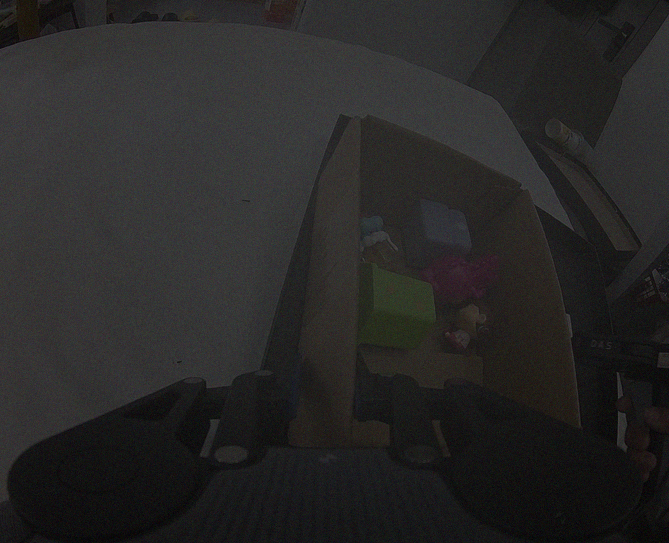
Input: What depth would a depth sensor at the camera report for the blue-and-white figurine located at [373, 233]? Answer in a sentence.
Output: In camera coordinates, the blue-and-white figurine located at [373, 233] has a depth of 0.24 m.
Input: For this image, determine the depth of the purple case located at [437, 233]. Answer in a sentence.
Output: From where the picture was taken, the purple case located at [437, 233] is about 0.24 m away.
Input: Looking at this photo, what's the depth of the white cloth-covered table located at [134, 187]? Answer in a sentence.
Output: From the lens, the white cloth-covered table located at [134, 187] is about 0.24 m away.
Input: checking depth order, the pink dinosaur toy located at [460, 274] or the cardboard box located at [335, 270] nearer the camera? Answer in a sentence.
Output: Of the pink dinosaur toy located at [460, 274] and the cardboard box located at [335, 270], nearest the camera position is the cardboard box.
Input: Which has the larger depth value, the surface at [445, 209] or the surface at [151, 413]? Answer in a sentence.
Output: Between the surface at [445, 209] and the surface at [151, 413], the one lying at greater depth is the surface at [445, 209].
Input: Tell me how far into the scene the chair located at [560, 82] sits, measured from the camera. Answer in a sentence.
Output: The range from the camera to the chair located at [560, 82] is 0.64 m.
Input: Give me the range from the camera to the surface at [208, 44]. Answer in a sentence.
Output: Looking through the camera, the surface at [208, 44] is about 0.42 m away.
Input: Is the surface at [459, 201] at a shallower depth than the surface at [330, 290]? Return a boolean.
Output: False
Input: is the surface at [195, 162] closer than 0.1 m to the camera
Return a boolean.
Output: False
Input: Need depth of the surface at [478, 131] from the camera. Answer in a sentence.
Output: The camera is separated from the surface at [478, 131] by 0.51 m.
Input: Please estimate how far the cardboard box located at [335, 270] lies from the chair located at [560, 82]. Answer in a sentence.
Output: The segment joining the cardboard box located at [335, 270] and the chair located at [560, 82] has a length of 0.97 m.
